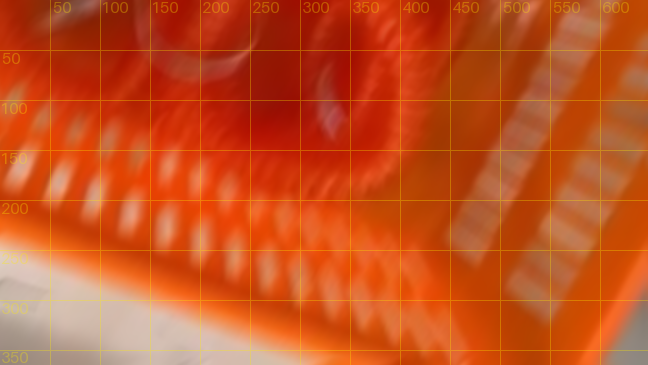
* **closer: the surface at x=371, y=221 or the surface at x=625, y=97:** the surface at x=625, y=97
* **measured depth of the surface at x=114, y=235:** 14 cm
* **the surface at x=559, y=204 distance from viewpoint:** 17 cm
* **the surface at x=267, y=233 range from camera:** 17 cm
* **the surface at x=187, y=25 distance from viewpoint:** 15 cm
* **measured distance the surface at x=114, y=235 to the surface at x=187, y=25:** 4 cm
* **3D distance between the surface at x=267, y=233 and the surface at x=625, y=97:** 8 cm
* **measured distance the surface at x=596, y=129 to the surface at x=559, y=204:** 2 cm
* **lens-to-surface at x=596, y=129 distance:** 17 cm
